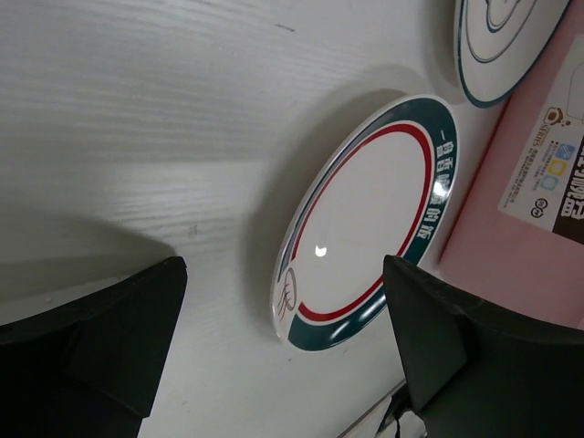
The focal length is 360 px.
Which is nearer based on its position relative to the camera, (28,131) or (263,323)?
(28,131)

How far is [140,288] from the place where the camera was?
107mm

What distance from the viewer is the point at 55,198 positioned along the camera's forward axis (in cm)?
10.5

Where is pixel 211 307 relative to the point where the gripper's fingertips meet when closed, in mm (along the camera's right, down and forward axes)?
(-35, 25, 26)

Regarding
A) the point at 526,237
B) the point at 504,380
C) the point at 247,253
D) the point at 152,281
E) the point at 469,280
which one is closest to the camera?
the point at 504,380

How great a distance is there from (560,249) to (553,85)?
13.5 cm

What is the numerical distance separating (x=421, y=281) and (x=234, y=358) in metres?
0.139

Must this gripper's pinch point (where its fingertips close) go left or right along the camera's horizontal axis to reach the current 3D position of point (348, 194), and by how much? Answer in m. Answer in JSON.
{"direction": "right", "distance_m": 0.037}

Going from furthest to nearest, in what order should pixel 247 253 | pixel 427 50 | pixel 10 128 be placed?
1. pixel 427 50
2. pixel 247 253
3. pixel 10 128

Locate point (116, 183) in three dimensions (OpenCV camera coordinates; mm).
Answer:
(-58, -13, 115)

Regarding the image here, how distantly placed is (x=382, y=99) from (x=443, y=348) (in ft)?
0.472

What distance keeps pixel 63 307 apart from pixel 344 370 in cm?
30.9

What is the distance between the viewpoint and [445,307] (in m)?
0.089

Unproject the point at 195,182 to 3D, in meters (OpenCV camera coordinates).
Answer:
(-0.038, -0.016, 0.136)

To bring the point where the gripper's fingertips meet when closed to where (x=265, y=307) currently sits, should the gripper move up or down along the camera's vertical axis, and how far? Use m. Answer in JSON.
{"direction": "down", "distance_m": 0.032}

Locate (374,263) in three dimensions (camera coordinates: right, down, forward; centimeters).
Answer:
(6.1, 3.0, 27.3)

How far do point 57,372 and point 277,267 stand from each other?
0.109 meters

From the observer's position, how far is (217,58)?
120mm

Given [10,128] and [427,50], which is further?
[427,50]

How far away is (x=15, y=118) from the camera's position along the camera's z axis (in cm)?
9.0

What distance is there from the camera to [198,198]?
0.459ft

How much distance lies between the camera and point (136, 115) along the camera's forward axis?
110mm

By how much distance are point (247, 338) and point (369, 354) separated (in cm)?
21.6

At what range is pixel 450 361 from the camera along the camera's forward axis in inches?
3.34

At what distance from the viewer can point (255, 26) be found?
0.405ft

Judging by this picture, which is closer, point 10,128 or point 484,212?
point 10,128

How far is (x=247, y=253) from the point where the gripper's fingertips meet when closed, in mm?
31
